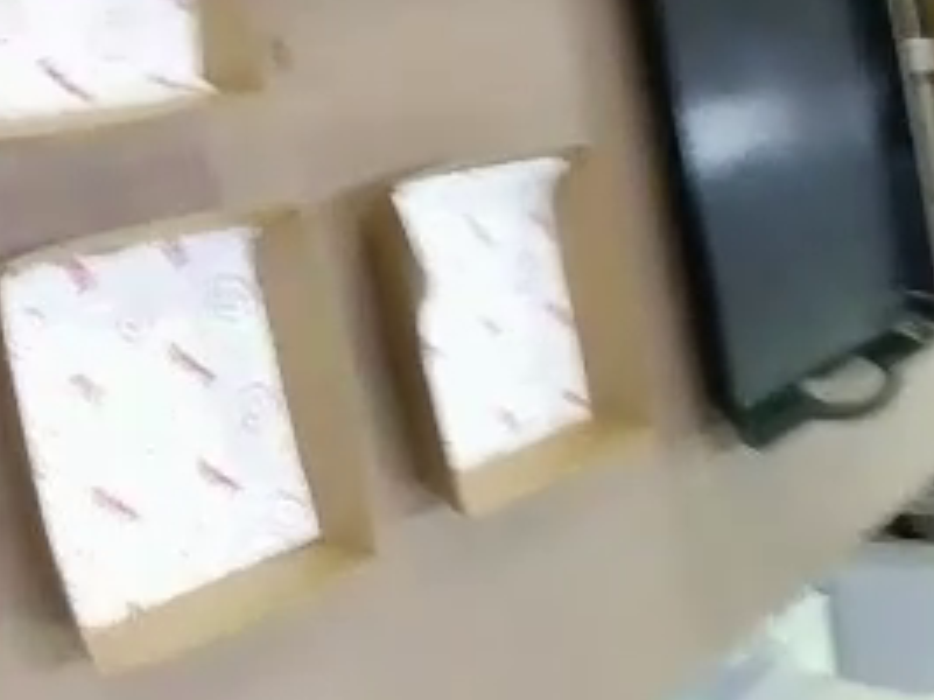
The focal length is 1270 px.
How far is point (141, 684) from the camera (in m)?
0.454
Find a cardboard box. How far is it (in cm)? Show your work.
Pixel: (183, 393)
Edges: (142, 229), (243, 629)
Span in the image = √((243 − 142)² + (629 − 229)²) = 413 px
Real span ≈ 15.6 cm
Distance = focal length × real span / span in the image = 1270 × 15.6 / 413 = 48.0 cm
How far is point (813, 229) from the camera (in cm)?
77.7
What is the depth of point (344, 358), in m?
0.499
